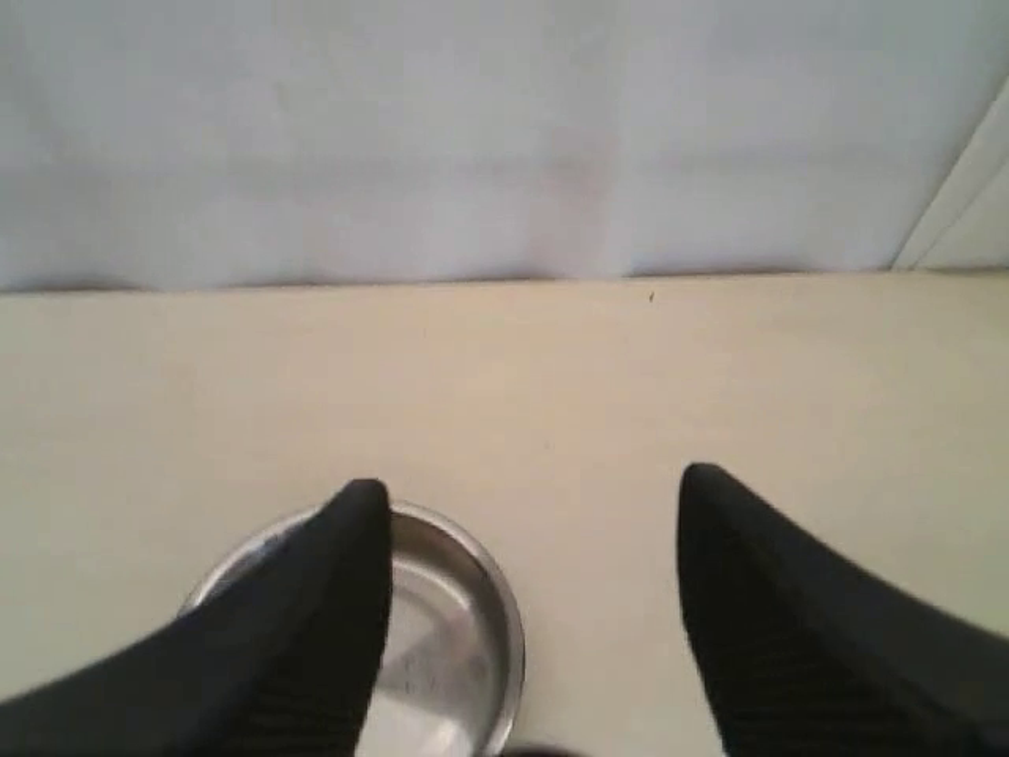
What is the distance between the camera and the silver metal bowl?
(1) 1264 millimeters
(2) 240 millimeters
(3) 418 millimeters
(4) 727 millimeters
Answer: (3) 418 millimeters
